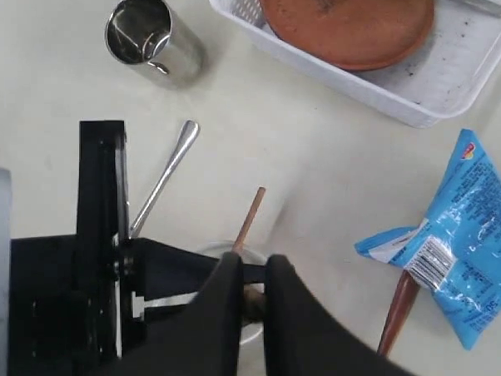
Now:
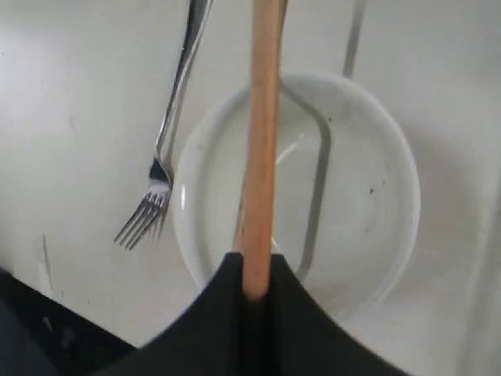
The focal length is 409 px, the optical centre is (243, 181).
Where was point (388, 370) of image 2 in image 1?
on the gripper
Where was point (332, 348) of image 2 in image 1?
on the gripper
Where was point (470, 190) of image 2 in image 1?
hidden
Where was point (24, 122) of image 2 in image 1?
out of view
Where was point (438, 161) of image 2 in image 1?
hidden
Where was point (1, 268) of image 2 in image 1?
out of view
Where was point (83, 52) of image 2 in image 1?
[72, 112]
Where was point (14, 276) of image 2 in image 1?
out of view
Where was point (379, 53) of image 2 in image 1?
[293, 230]
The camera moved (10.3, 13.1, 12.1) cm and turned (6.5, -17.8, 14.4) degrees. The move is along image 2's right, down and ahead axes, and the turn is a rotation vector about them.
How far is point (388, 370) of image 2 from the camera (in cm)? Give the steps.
In image 1: it moves with the camera, so can't triangulate
Depth by eye ≈ 6.3 cm
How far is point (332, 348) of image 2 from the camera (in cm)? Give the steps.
In image 1: it moves with the camera, so can't triangulate
Depth by eye ≈ 7.0 cm
